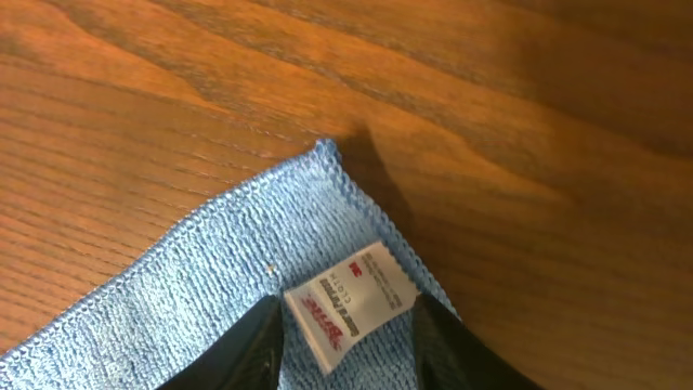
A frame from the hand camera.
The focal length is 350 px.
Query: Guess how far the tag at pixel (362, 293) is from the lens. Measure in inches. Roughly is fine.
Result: 3 in.
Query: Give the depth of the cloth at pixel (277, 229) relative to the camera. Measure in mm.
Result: 93 mm.
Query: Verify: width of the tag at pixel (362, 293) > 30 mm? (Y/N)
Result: N.
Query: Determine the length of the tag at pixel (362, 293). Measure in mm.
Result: 28 mm.
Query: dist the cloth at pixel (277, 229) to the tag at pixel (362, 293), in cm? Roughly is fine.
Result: 3 cm.
